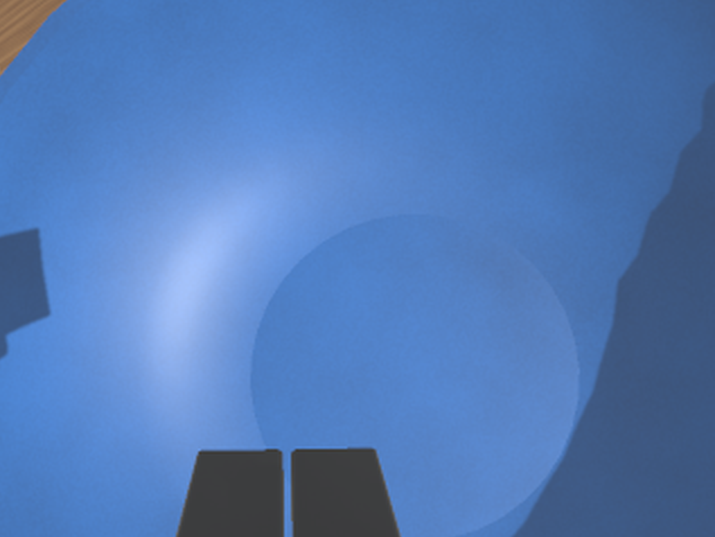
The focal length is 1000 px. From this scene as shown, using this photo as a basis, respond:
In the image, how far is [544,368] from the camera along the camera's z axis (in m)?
0.218

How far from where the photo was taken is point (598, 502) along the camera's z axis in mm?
212

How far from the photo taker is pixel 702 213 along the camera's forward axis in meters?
0.201

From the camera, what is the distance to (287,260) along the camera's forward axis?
8.87 inches

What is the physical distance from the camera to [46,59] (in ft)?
0.593

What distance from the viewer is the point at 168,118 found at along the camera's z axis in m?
0.207

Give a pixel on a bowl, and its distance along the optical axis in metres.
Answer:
[463,289], 0.221 metres
